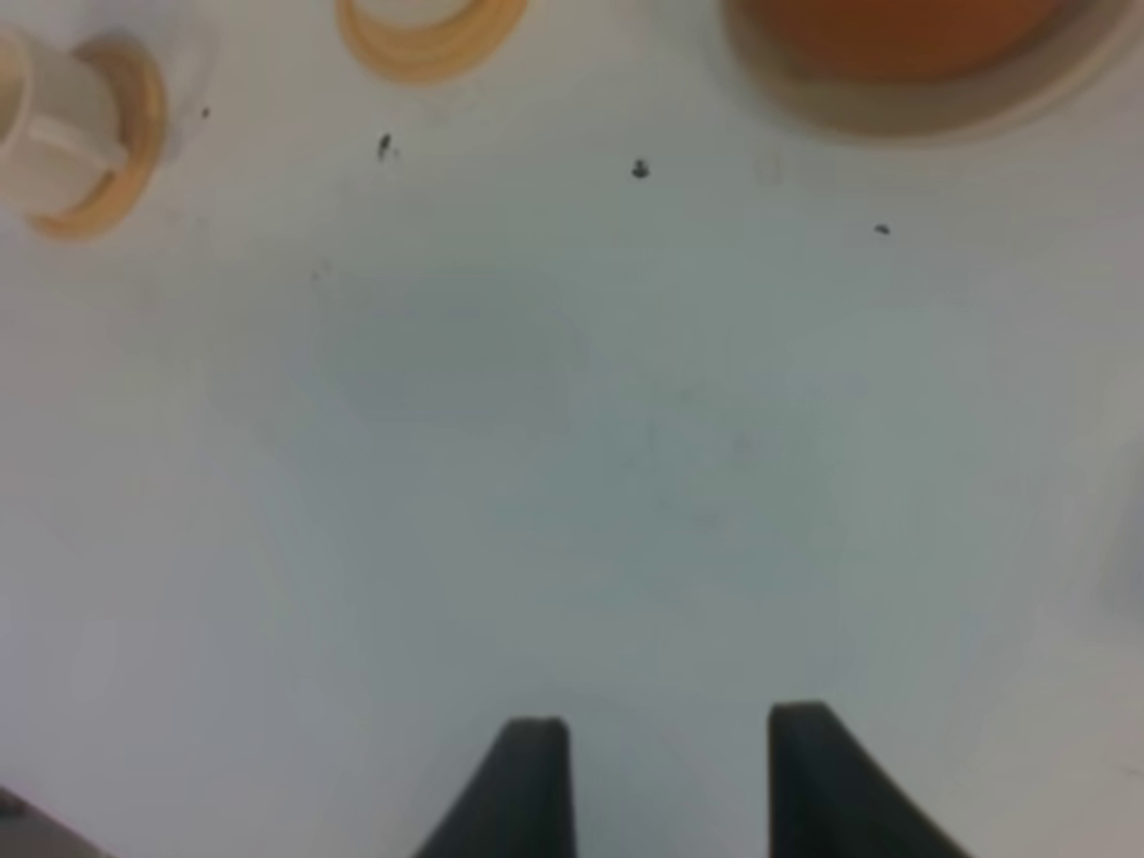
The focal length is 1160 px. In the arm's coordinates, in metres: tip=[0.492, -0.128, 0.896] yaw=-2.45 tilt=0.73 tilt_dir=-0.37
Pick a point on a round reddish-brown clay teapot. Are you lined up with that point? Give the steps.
Round reddish-brown clay teapot: pixel (858, 39)
Where the gripper would land if it went straight down: (916, 756)
Gap right in the picture ≈ -0.002 m
Gap up in the picture ≈ 0.175 m
Picture right, in the arm's axes = (cos(yaw), sin(yaw)) = (cos(-2.45), sin(-2.45)) = (-0.770, -0.638)
Picture up, in the arm's axes = (-sin(yaw), cos(yaw)) = (0.638, -0.770)
Move = gap right * picture right + gap up * picture up = -0.002 * (-0.770, -0.638) + 0.175 * (0.638, -0.770) = (0.113, -0.133) m
Target = tip + move = (0.492, -0.128) + (0.113, -0.133) = (0.605, -0.261) m
Distance to move = sqrt(0.113^2 + (-0.133)^2) = 0.175 m
Lined up (within 0.02 m)? 0.175 >= 0.02, so no
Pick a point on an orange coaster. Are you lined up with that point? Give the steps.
Orange coaster: pixel (432, 53)
Where the gripper would land if it went straight down: (916, 756)
Gap right in the picture ≈ -0.137 m
Gap up in the picture ≈ 0.214 m
Picture right, in the arm's axes = (cos(yaw), sin(yaw)) = (cos(-2.45), sin(-2.45)) = (-0.770, -0.638)
Picture up, in the arm's axes = (-sin(yaw), cos(yaw)) = (0.638, -0.770)
Move = gap right * picture right + gap up * picture up = -0.137 * (-0.770, -0.638) + 0.214 * (0.638, -0.770) = (0.242, -0.077) m
Target = tip + move = (0.492, -0.128) + (0.242, -0.077) = (0.734, -0.205) m
Distance to move = sqrt(0.242^2 + (-0.077)^2) = 0.254 m
Lined up (within 0.02 m)? 0.254 >= 0.02, so no
